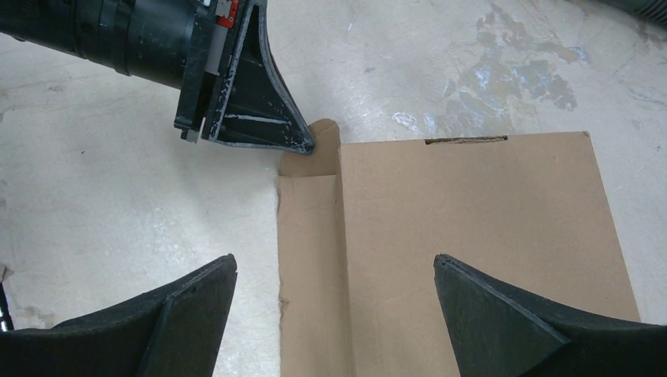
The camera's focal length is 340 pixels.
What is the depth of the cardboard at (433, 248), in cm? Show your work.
Real size ≈ 24.2 cm
Opposite edges: (279, 248), (619, 248)
Apparent size = 619 - 279 = 340 px
Depth = focal length × real size / apparent size = 340 × 24.2 / 340 = 24.2 cm
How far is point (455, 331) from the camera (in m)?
0.124
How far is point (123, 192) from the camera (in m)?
0.301
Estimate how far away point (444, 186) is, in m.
0.233
